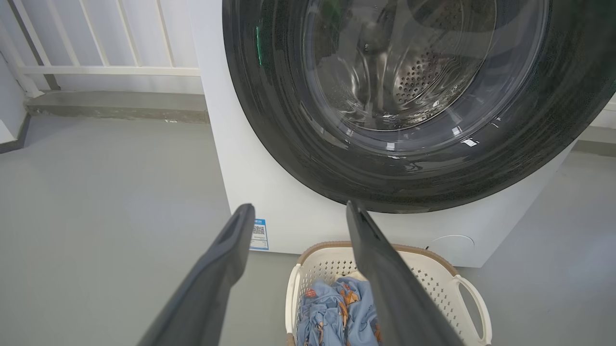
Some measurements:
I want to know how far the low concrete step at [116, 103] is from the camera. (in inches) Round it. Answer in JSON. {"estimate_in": 43}
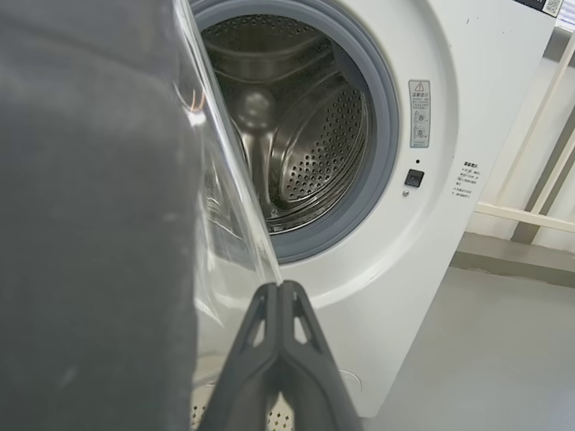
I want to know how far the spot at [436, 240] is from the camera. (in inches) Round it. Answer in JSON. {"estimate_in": 20}
